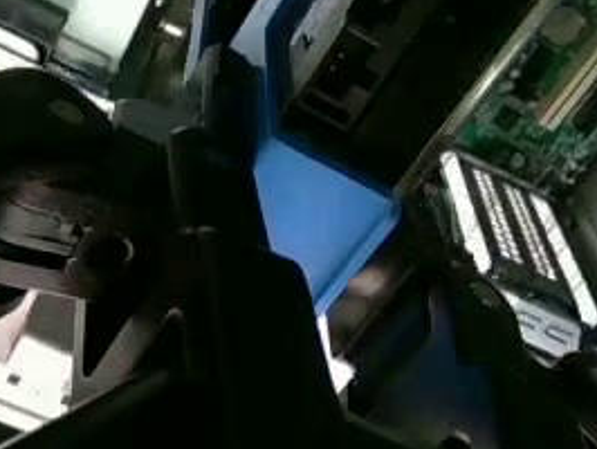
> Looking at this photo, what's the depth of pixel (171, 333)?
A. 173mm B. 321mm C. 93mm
C
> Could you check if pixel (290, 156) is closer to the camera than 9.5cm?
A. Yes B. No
B
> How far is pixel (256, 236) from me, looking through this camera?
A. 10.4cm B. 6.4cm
A
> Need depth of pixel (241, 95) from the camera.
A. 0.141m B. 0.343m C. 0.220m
A
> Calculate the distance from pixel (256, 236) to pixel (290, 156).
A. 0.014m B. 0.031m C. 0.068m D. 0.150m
B
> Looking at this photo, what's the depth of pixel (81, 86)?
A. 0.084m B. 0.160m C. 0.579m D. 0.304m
D
